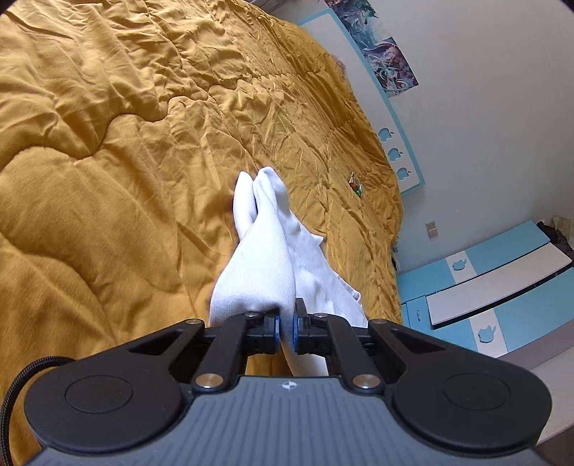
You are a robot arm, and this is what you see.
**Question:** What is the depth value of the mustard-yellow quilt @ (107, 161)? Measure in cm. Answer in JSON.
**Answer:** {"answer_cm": 16}

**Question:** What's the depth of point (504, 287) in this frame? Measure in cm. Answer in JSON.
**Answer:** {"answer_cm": 155}

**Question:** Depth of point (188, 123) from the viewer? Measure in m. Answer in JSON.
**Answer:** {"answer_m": 0.26}

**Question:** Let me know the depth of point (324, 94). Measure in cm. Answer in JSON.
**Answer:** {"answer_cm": 131}

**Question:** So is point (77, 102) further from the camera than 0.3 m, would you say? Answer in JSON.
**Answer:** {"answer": false}

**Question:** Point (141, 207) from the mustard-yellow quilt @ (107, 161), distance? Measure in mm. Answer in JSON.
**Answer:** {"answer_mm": 45}

